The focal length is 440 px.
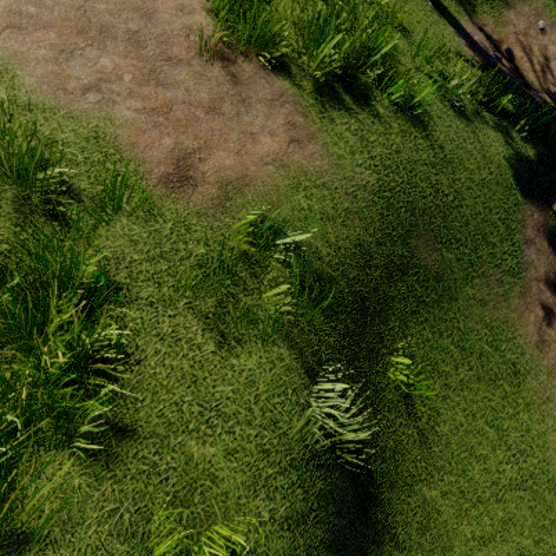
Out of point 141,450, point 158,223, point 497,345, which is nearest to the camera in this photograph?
point 141,450

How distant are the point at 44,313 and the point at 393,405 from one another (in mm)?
3454

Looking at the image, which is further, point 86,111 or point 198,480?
point 86,111

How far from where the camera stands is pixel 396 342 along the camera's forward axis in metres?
5.08

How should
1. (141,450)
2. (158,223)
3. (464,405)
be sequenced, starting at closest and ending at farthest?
(141,450)
(158,223)
(464,405)

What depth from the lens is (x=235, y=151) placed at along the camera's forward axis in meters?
4.45

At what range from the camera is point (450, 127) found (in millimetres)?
6039

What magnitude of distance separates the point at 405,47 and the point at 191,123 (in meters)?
4.32

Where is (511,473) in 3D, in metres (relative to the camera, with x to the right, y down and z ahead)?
(2.90, 2.41, 5.42)

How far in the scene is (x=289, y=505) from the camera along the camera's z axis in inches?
136

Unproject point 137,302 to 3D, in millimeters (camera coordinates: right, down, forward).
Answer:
(-1074, 177, 3560)

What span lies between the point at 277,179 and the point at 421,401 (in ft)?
9.97

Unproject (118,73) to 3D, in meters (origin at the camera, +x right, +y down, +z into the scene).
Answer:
(-1.51, -1.96, 4.25)

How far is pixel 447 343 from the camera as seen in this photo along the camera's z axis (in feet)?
18.2

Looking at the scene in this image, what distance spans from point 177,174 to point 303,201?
130 centimetres

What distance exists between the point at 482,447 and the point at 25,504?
4817 millimetres

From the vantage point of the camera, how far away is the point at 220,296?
3.83m

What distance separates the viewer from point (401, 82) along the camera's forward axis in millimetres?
5353

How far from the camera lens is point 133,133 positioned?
3.99 metres

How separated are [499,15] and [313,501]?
9696mm

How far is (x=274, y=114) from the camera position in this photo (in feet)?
15.8

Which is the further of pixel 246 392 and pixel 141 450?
pixel 246 392

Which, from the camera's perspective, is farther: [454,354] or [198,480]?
[454,354]
